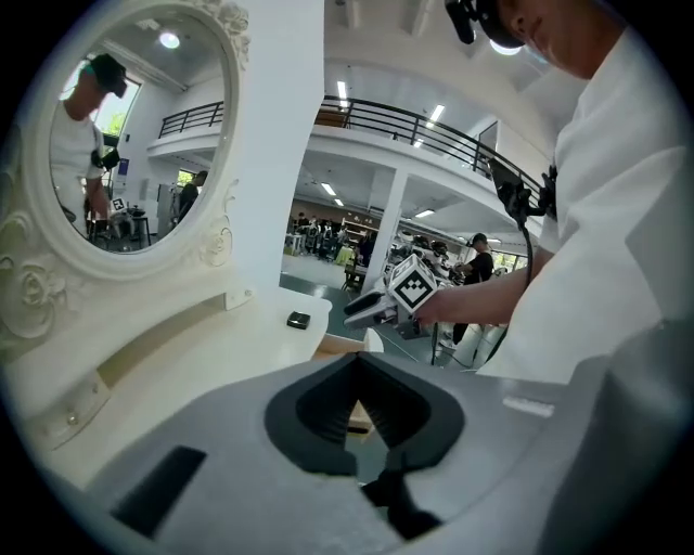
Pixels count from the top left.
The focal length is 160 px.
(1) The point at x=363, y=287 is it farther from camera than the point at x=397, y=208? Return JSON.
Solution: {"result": true}
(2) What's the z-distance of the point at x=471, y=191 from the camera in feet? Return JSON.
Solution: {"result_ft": 8.5}
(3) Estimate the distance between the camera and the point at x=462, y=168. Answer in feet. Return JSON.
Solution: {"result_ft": 8.0}
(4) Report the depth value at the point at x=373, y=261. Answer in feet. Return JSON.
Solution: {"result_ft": 10.2}
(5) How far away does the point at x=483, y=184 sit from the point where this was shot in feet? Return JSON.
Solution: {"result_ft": 8.1}
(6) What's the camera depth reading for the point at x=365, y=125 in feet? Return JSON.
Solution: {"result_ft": 8.2}
